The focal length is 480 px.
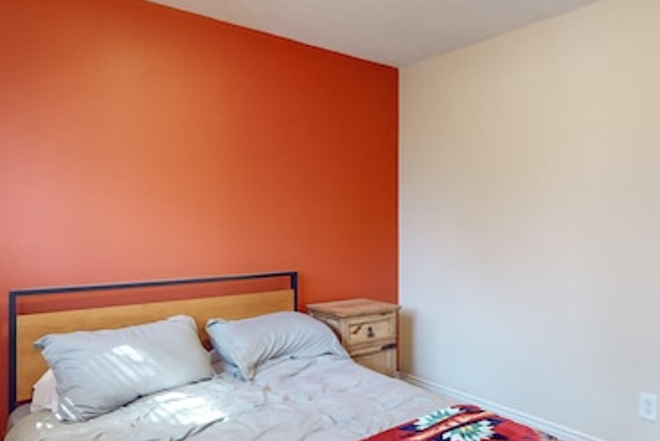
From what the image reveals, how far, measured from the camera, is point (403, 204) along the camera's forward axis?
149 inches

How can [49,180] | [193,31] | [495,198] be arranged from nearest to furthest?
[49,180] < [193,31] < [495,198]

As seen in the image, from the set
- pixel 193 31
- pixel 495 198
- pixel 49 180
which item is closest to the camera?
pixel 49 180

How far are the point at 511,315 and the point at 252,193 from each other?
5.77 ft

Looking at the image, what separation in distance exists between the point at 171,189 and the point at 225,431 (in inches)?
53.6

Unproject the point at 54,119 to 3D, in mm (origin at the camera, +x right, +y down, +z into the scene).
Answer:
(-1322, -485, 2119)

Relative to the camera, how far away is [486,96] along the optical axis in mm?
3333

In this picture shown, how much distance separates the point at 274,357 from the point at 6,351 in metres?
1.27

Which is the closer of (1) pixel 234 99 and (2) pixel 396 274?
(1) pixel 234 99

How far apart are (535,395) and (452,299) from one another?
2.39 feet

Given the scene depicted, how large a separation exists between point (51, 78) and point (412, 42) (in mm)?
2230

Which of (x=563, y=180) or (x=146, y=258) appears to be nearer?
(x=146, y=258)

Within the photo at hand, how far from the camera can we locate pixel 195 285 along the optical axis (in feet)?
8.72

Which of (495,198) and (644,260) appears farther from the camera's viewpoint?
(495,198)

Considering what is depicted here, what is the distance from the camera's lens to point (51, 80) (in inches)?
83.0

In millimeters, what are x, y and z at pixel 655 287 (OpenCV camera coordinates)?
(1549, 328, 2718)

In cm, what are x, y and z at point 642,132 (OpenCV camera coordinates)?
(151, -44, 275)

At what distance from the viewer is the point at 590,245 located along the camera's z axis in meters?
2.91

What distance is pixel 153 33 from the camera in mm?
2465

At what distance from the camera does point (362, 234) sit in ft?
11.7

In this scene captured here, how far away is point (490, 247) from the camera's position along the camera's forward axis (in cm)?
332

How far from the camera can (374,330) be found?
312cm

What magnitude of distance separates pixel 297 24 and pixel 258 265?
4.81ft
